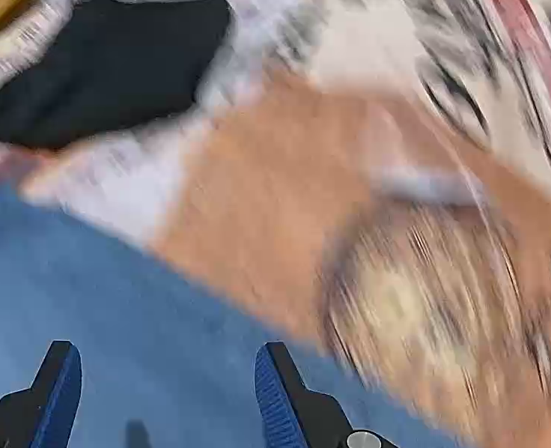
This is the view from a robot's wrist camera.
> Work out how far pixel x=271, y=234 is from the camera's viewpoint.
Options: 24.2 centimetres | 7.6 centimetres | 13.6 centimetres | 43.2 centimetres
24.2 centimetres
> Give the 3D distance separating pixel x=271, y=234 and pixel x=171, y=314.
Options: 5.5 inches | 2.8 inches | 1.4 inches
2.8 inches
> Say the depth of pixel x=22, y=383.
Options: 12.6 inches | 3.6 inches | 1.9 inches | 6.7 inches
6.7 inches
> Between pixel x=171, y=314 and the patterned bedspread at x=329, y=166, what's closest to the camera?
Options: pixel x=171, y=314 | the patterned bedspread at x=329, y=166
pixel x=171, y=314
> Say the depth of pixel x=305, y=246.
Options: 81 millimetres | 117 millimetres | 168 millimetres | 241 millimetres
241 millimetres
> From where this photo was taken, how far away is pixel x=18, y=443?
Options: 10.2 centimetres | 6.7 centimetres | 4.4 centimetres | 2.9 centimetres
6.7 centimetres
